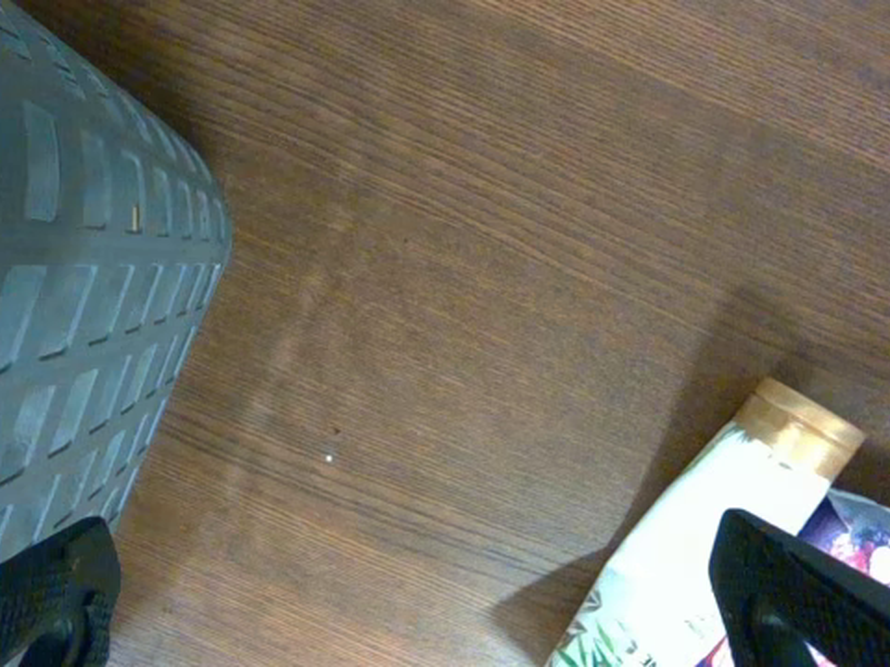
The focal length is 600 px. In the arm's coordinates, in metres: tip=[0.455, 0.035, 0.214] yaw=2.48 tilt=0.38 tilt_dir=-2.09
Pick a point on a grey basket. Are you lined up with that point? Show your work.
Grey basket: at (28, 230)
Spot straight below the gripper: (440, 366)
Gap right in the image ~ -0.082 m
Gap up in the image ~ 0.052 m
Image right, in the arm's axes = (cos(yaw), sin(yaw)) = (cos(2.48), sin(2.48)) = (-0.789, 0.614)
Image up, in the arm's axes = (-sin(yaw), cos(yaw)) = (-0.614, -0.789)
Move = gap right * image right + gap up * image up = -0.082 * (-0.789, 0.614) + 0.052 * (-0.614, -0.789) = (0.033, -0.091) m
New position = tip + move = (0.455, 0.035) + (0.033, -0.091) = (0.488, -0.056) m
Length of the move = sqrt(0.033**2 + (-0.091)**2) = 0.097 m
Lined up (within 0.02 m)? 0.097 >= 0.02, so no
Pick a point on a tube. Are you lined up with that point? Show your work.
Tube: at (764, 469)
Spot straight below the gripper: (440, 366)
Gap right in the image ~ 0.148 m
Gap up in the image ~ -0.038 m
Image right, in the arm's axes = (cos(yaw), sin(yaw)) = (cos(2.48), sin(2.48)) = (-0.789, 0.614)
Image up, in the arm's axes = (-sin(yaw), cos(yaw)) = (-0.614, -0.789)
Move = gap right * image right + gap up * image up = 0.148 * (-0.789, 0.614) + (-0.038) * (-0.614, -0.789) = (-0.093, 0.121) m
New position = tip + move = (0.455, 0.035) + (-0.093, 0.121) = (0.362, 0.156) m
Length of the move = sqrt((-0.093)**2 + 0.121**2) = 0.153 m
Lined up (within 0.02 m)? 0.153 >= 0.02, so no
